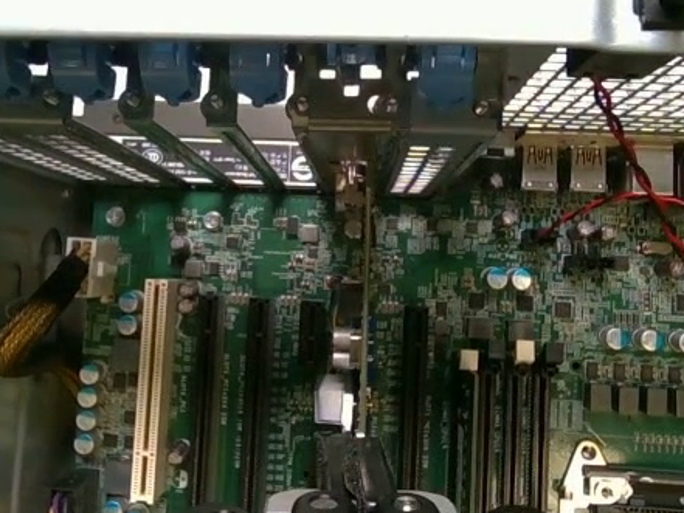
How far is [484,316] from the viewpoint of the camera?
0.810 feet

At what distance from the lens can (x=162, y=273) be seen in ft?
0.820

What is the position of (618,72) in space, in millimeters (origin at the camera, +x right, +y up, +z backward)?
(53, 36, -119)

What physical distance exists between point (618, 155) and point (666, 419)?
103mm

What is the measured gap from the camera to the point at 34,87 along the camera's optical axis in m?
0.140

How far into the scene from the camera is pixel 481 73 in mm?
139

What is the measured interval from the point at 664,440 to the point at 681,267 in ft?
0.220

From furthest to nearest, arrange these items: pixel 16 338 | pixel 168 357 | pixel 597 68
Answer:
pixel 168 357
pixel 16 338
pixel 597 68

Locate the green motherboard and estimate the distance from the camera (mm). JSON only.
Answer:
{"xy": [537, 310], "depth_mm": 246}

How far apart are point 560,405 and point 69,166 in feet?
0.666

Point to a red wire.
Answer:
(675,241)

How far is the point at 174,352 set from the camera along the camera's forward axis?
246 millimetres

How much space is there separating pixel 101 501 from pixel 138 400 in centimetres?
4.6

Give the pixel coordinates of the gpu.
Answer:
(363, 310)

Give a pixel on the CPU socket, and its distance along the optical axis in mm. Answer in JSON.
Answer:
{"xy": [653, 496], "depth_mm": 240}

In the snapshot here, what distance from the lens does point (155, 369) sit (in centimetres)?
23.6

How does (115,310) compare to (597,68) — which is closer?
(597,68)

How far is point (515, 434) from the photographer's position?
24.2 centimetres

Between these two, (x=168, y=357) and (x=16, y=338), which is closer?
(x=16, y=338)

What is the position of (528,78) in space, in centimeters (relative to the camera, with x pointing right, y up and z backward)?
(4.8, 4.7, -16.0)

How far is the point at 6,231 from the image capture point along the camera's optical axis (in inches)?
7.98
